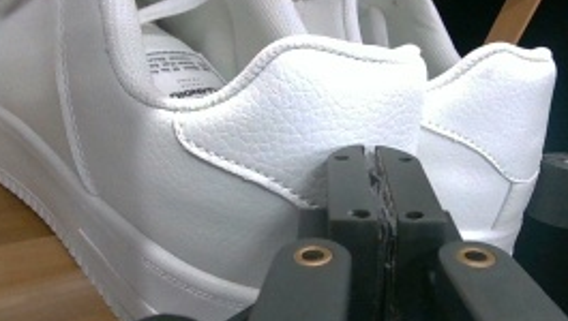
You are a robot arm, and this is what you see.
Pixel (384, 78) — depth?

12.0 cm

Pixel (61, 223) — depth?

17.0 cm

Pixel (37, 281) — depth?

16.4 cm

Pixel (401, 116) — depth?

13.0 cm

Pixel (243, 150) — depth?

10.7 cm

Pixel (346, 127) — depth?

11.6 cm

